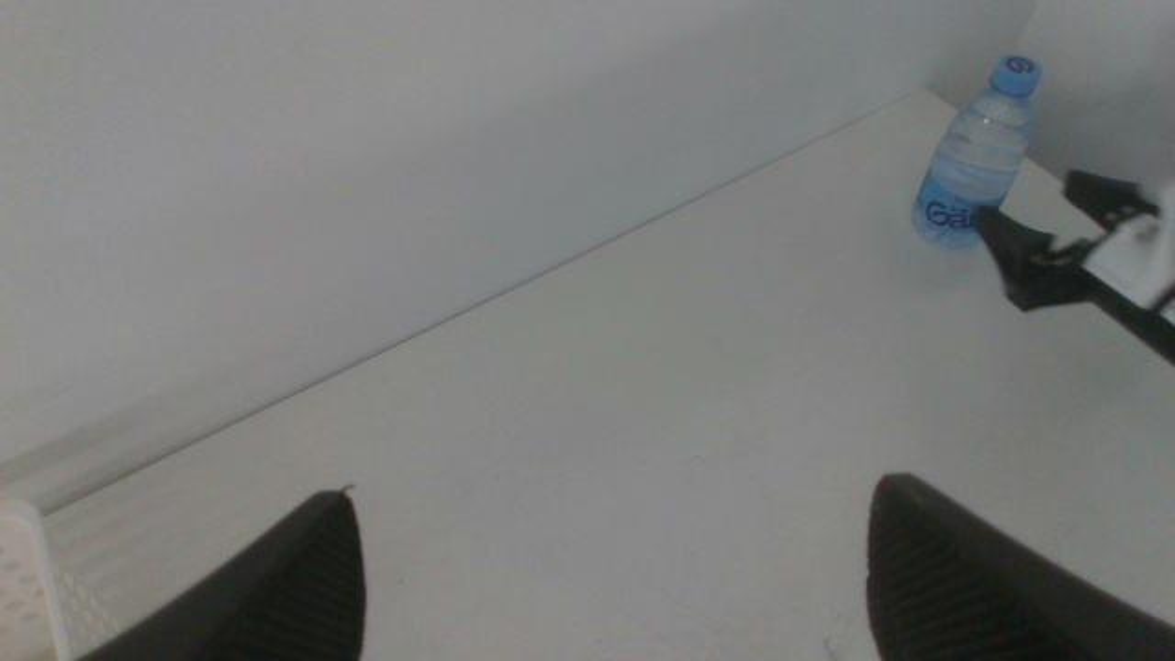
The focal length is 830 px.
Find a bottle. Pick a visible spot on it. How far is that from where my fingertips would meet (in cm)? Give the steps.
Where the fingertips would meet: at (614, 547), depth ~ 11.9 cm
Bottle: at (972, 155), depth ~ 64.0 cm
Ahead = object depth - fingertip depth = 64.0 - 11.9 = 52.1 cm
Right of the fingertips ~ 29.1 cm
Down from the fingertips ~ -16.6 cm
Total distance = sqrt(ahead**2 + right**2 + down**2) = sqrt(52.1**2 + 29.1**2 + (-16.6)**2) = 61.9 cm
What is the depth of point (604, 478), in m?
0.607
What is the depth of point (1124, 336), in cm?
66.5
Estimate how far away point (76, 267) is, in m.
0.472
